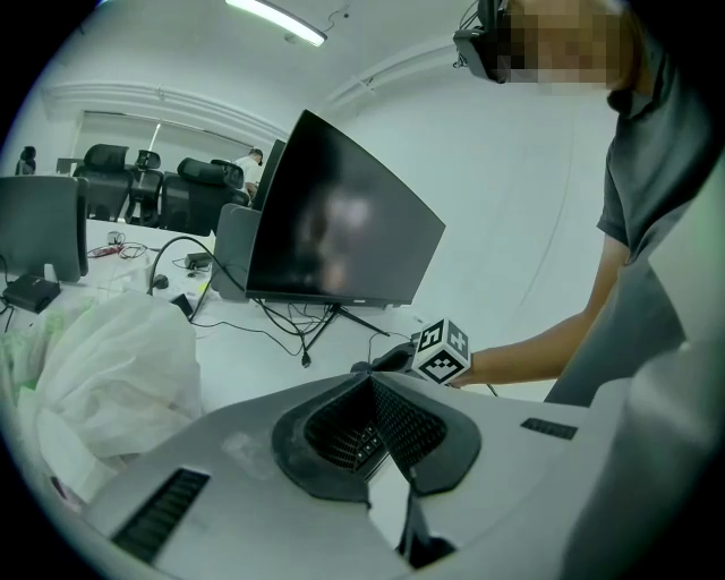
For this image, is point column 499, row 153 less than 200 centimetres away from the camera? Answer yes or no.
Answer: Yes
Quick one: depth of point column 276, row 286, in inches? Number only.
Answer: 13.1
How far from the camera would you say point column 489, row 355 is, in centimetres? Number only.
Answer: 23.8
